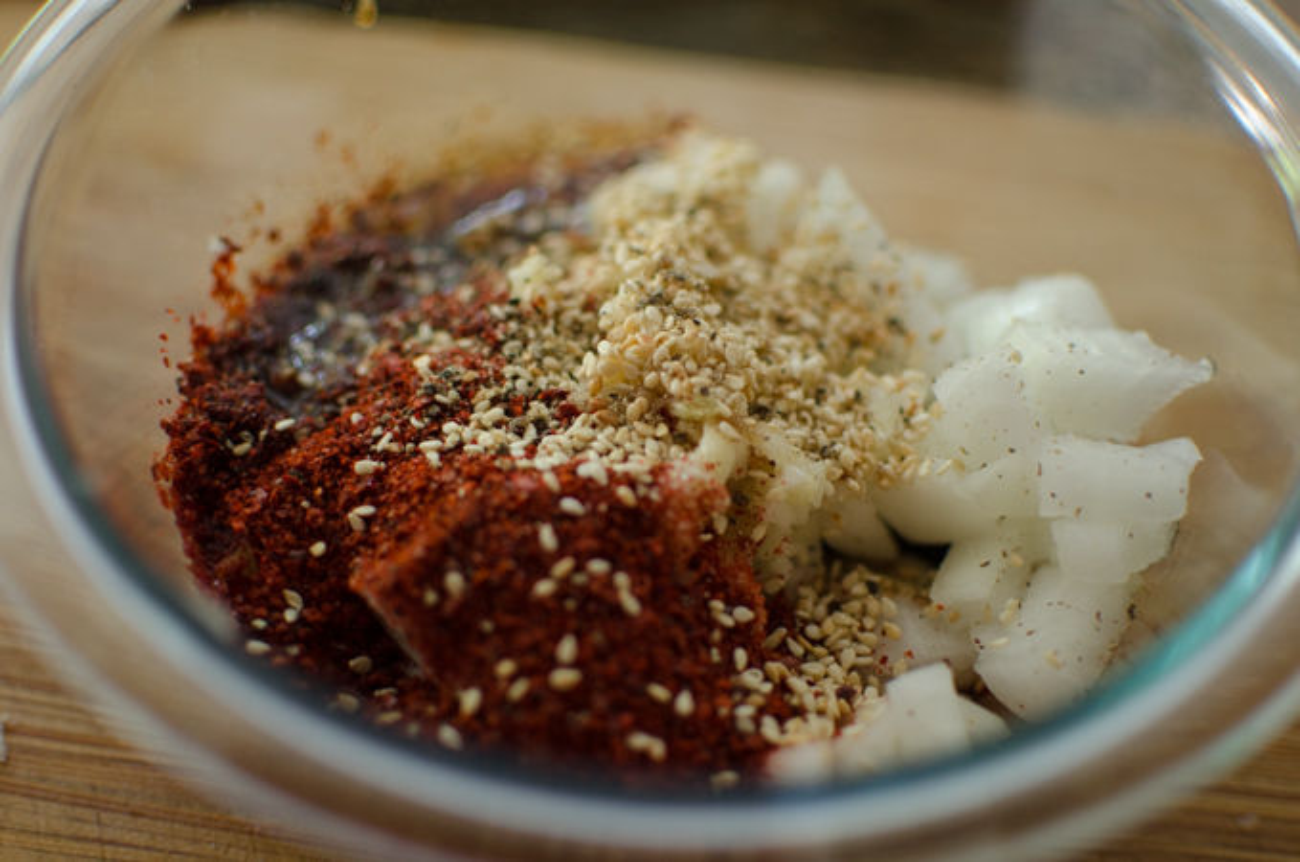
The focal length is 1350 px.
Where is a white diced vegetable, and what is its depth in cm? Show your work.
Location: (1101, 378)
Edge pixels: (1023, 368), (1207, 380)
Apparent span = √((1207 - 1023)² + (380 - 368)²) = 184 px
Actual span ≈ 1.9 cm
Depth = focal length · actual span / apparent span = 1350 · 1.9 / 184 = 13.9 cm
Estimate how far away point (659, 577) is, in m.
0.12
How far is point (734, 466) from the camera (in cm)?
13.0
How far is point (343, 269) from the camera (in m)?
0.16
